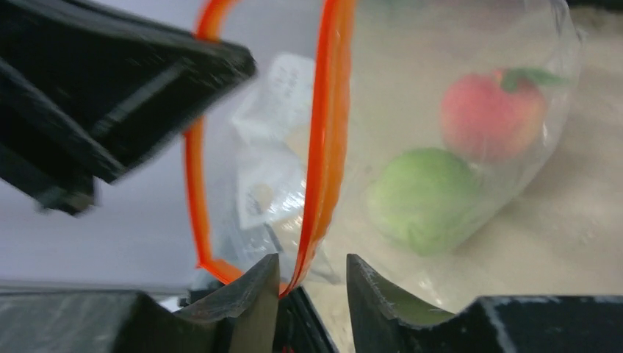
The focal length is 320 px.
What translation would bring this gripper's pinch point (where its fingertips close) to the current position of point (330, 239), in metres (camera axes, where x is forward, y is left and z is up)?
(0.294, -0.021, -0.045)

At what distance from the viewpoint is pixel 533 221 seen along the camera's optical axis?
26.5 centimetres

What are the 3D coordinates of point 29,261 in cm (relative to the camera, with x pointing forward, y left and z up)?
(53.5, 48.8, -13.8)

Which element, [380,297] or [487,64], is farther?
[487,64]

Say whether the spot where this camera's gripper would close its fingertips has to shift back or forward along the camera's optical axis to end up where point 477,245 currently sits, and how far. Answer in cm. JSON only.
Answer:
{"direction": "forward", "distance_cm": 14.8}

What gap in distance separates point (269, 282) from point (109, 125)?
0.094 m

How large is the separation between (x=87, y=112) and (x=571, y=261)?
0.319m

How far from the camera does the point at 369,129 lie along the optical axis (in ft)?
1.432

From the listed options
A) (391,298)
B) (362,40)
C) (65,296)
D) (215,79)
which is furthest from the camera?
(362,40)

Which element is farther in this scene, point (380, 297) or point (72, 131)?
point (72, 131)

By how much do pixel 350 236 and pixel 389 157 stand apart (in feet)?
0.370

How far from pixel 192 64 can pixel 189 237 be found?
57.7 centimetres

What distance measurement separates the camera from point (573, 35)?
0.277m

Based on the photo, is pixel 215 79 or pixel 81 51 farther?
pixel 215 79

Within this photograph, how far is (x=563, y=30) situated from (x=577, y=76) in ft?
0.167

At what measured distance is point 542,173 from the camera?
0.881 ft

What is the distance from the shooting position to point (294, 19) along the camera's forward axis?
0.514 meters

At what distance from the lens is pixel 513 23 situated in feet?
1.048

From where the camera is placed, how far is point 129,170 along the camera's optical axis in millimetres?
137

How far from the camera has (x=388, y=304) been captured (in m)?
0.079

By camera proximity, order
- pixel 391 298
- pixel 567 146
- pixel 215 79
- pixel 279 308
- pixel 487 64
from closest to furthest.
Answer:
1. pixel 391 298
2. pixel 215 79
3. pixel 567 146
4. pixel 487 64
5. pixel 279 308

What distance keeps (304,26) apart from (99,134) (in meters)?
0.468

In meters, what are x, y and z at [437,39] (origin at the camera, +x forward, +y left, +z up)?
(0.388, -0.148, 0.173)

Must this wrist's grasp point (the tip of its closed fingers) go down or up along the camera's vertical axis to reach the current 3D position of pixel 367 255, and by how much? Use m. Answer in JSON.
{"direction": "down", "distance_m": 0.055}

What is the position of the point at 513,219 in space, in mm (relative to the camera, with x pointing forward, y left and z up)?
(277, -172, -34)

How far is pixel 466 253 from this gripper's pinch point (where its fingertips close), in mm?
212

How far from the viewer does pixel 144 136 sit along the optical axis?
5.66 inches
